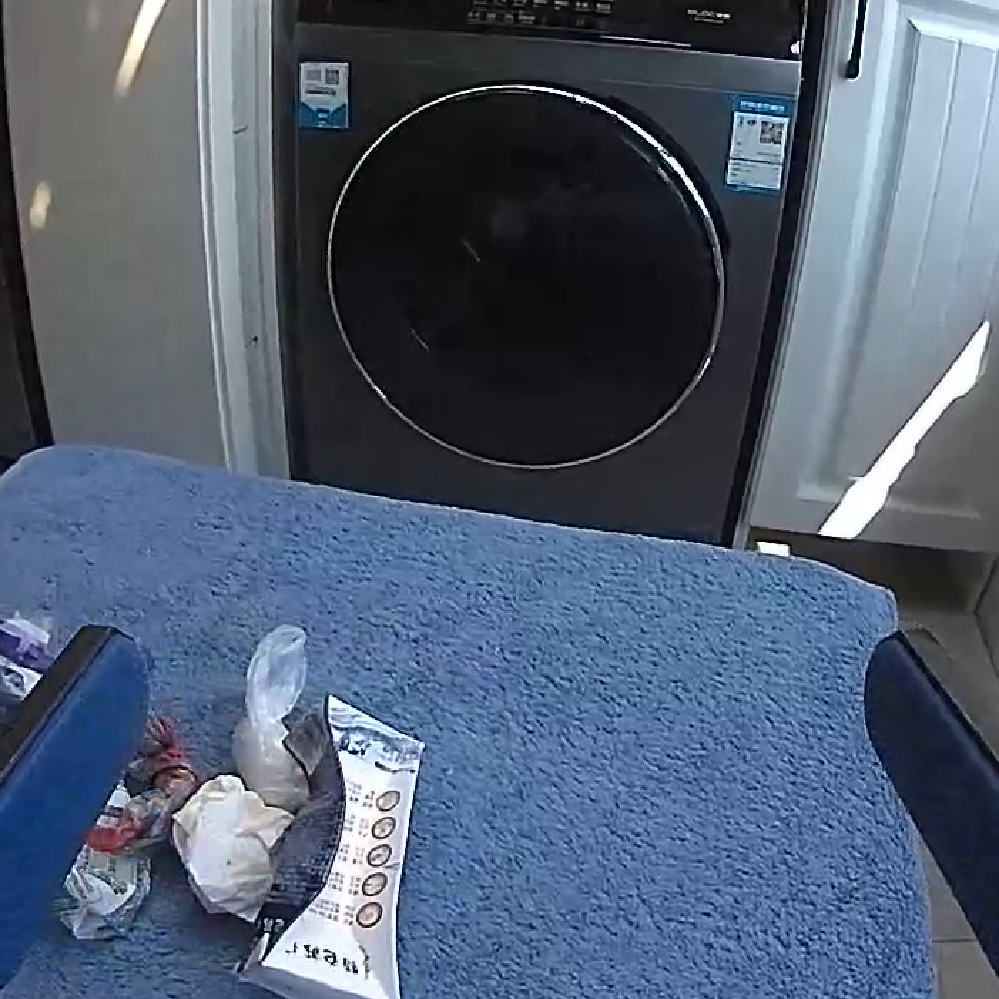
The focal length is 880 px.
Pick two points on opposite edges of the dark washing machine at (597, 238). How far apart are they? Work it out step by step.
Real size ≈ 60.8 cm
Opposite edges: (283, 203), (785, 259)
Size in the image = √((785 − 283)² + (259 − 203)²) = 505 px
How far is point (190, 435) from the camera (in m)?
1.158
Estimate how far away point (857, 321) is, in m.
1.011
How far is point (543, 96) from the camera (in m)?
0.922
